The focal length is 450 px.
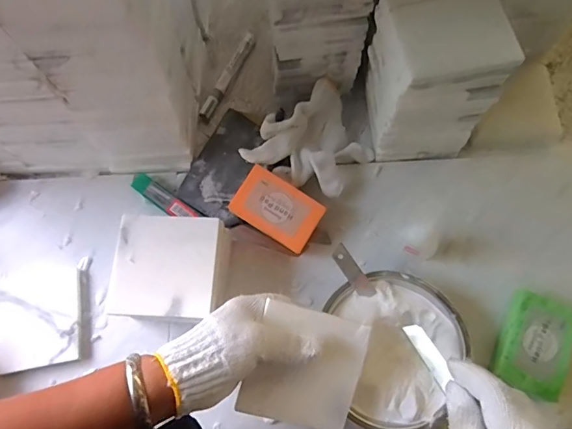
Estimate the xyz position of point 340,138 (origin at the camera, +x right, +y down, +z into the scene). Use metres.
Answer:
(0.069, -0.096, 0.557)

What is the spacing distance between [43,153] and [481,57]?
1.596 feet

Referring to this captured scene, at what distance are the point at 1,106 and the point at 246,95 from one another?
28.7 centimetres

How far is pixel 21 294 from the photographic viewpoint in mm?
503

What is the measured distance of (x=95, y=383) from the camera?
1.076 feet

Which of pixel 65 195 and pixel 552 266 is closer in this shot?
pixel 552 266

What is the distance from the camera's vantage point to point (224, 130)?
572mm

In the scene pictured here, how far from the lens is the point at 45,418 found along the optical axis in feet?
1.015

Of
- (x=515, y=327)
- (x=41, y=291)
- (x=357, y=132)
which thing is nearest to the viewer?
(x=515, y=327)

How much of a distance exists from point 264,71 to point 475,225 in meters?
0.346

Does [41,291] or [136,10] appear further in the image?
[41,291]

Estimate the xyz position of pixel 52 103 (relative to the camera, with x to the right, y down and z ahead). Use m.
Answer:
(-0.228, -0.108, 0.438)

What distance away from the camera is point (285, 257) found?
52.0 centimetres

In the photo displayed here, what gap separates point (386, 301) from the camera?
0.457 metres

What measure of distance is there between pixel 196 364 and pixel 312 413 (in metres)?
0.125

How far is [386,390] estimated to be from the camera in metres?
0.425

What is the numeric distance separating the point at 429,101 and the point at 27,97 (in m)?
0.381

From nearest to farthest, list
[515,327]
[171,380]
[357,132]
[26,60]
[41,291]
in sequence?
[171,380]
[26,60]
[515,327]
[41,291]
[357,132]

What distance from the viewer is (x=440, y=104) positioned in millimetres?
431

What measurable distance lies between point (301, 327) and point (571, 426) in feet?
1.002

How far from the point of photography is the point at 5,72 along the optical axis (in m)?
0.395

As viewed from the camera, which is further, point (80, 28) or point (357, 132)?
point (357, 132)

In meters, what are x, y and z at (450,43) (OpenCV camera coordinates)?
(0.145, -0.150, 0.390)
